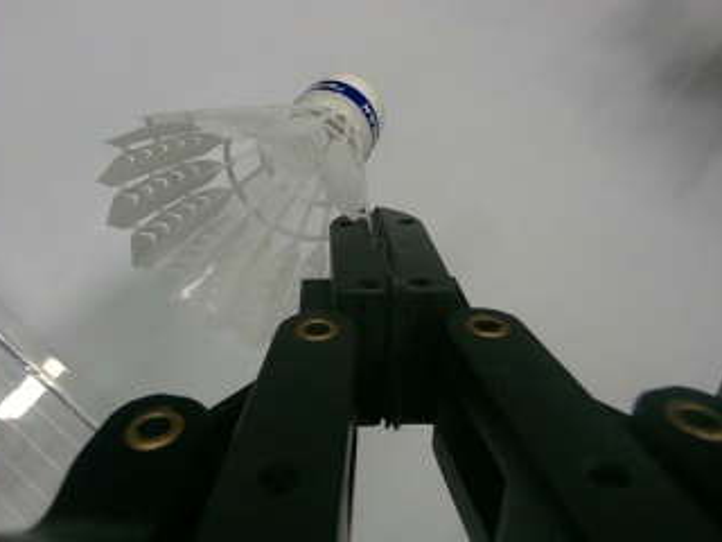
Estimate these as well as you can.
Q1. Tell me whether the spot at (418, 186) is closer to the camera than the spot at (104, 263).
A1. No.

Q2. Report the depth value at the spot at (159, 292). Answer in cm.
A2. Around 22.8 centimetres.

Q3. Is the spot at (483, 353) nearer to the point the photo was taken from than the spot at (398, 477)?
A3. Yes.

Q4. Not the pixel distance, the real one: how far is the spot at (398, 477) from the spot at (159, 292)? Answer in cm.
A4. Around 13.9 centimetres.

Q5. What depth would a depth sensor at the camera report for the spot at (696, 344)? Answer in cm.
A5. Around 27.1 centimetres.

Q6. Give me the range from the camera to the spot at (583, 188). Answer in cm.
A6. Around 29.9 centimetres.

